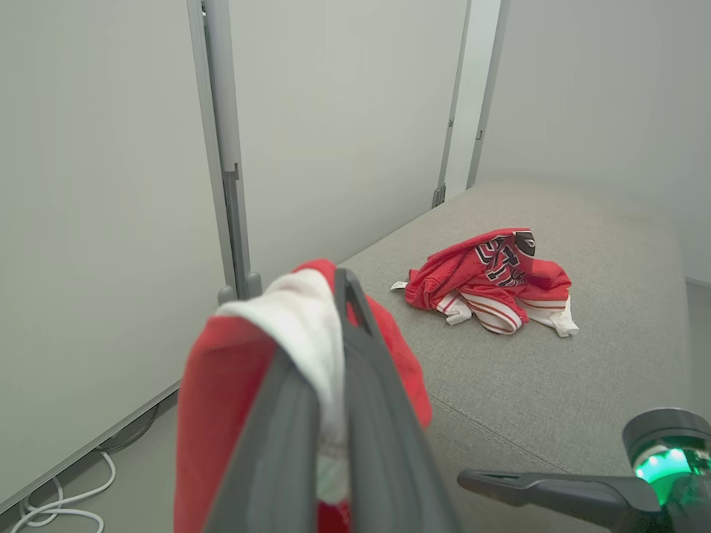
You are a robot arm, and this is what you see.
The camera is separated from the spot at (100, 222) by 0.53 metres.
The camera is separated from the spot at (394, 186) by 1.29 metres.
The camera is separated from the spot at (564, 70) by 1.20 metres.
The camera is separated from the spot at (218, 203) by 0.70 metres.
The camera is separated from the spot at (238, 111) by 0.67 metres.
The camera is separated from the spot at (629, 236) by 0.82 metres.
